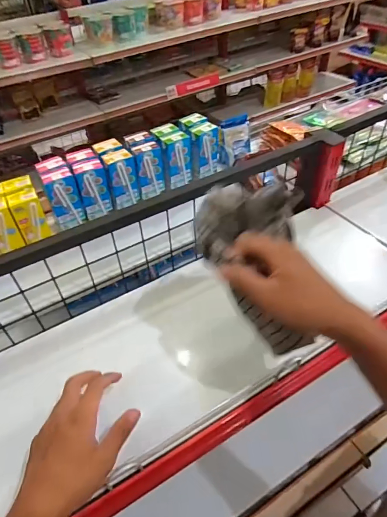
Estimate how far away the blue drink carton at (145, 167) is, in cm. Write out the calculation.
Edge pixels: (144, 143), (156, 195)
True size ~ 10.8 cm
Size in the image = sqrt((156 - 144)**2 + (195 - 143)**2) = 53 px
Focal length ~ 360 px
Distance = focal length * true size / size in the image = 360 * 10.8 / 53 = 73.4 cm
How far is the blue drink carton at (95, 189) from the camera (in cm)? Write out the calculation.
Edge pixels: (87, 159), (104, 215)
True size ~ 11.1 cm
Size in the image = sqrt((104 - 87)**2 + (215 - 159)**2) = 59 px
Distance = focal length * true size / size in the image = 360 * 11.1 / 59 = 67.7 cm
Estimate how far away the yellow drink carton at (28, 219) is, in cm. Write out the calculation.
Edge pixels: (19, 191), (39, 241)
True size ~ 9.7 cm
Size in the image = sqrt((39 - 19)**2 + (241 - 191)**2) = 54 px
Distance = focal length * true size / size in the image = 360 * 9.7 / 54 = 64.7 cm
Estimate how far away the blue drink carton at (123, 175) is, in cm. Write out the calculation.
Edge pixels: (115, 150), (131, 205)
True size ~ 11.2 cm
Size in the image = sqrt((131 - 115)**2 + (205 - 150)**2) = 57 px
Distance = focal length * true size / size in the image = 360 * 11.2 / 57 = 70.7 cm
